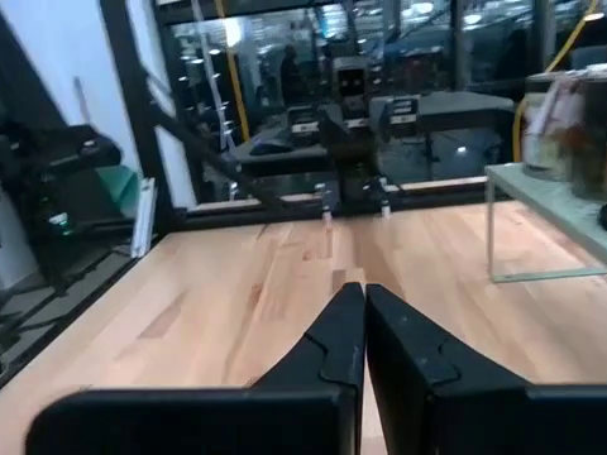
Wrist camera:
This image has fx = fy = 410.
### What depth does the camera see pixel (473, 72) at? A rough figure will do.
3438 mm.

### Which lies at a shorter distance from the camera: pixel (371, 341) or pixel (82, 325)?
Pixel (371, 341).

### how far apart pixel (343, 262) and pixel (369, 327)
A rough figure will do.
490 mm.

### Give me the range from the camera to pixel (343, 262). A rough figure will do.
575 mm.

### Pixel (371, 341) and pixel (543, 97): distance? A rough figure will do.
353 mm.

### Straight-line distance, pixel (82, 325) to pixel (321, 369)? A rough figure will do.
530 mm.

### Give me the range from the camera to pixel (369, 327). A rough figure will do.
87 mm.

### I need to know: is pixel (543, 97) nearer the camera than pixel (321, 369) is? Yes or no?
No.

